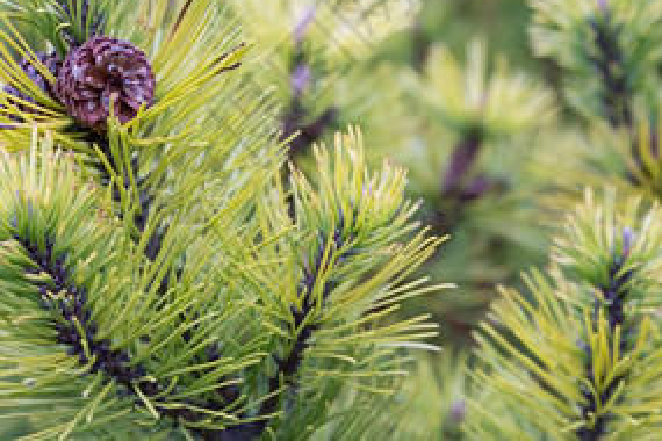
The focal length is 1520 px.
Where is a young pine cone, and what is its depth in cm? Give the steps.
Pixel: (105, 82)
Edge pixels: (56, 94), (152, 73)
Size in the image = √((152 - 56)² + (94 - 73)²) = 98 px
Real size ≈ 2.9 cm
Depth = focal length · real size / size in the image = 1520 · 2.9 / 98 = 45.0 cm
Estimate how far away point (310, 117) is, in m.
0.568
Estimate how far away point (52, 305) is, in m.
0.446
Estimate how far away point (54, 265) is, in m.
0.442
